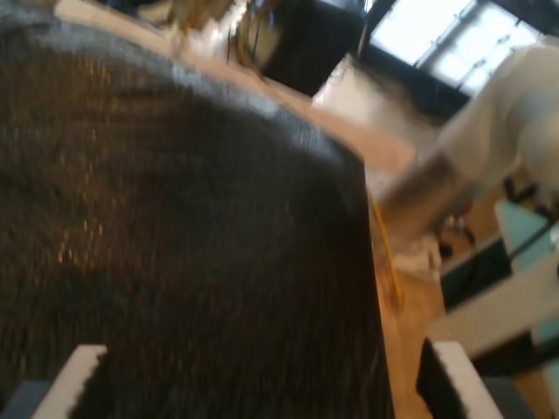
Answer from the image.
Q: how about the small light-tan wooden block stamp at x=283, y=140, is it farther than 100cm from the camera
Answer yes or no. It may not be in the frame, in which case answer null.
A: null
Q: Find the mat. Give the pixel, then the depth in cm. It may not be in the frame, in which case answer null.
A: x=175, y=219, 50cm
